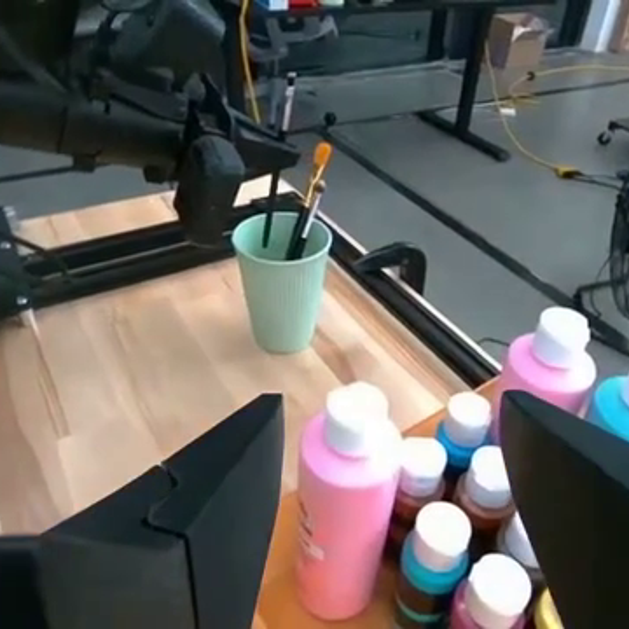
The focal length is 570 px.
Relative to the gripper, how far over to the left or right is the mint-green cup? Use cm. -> Left: 6.5 cm.
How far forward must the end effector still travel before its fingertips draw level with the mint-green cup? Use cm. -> 34.0 cm.
